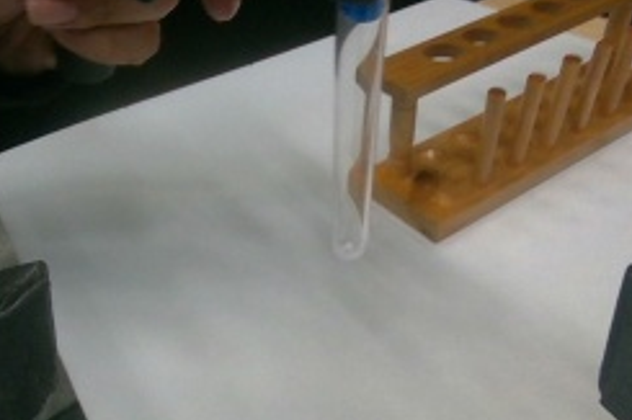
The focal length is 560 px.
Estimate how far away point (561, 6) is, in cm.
33.9
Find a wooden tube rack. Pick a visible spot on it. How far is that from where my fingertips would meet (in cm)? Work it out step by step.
Where the fingertips would meet: at (314, 284), depth ≈ 11.2 cm
Wooden tube rack: at (450, 176), depth ≈ 34.0 cm
Ahead = object depth - fingertip depth = 34.0 - 11.2 = 22.8 cm
Right of the fingertips ≈ 10.0 cm
Down from the fingertips ≈ -5.2 cm
Total distance = √(ahead² + right² + down²) = √(22.8² + 10.0² + (-5.2)²) = 25.4 cm
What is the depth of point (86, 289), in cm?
32.1
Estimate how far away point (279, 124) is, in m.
0.437
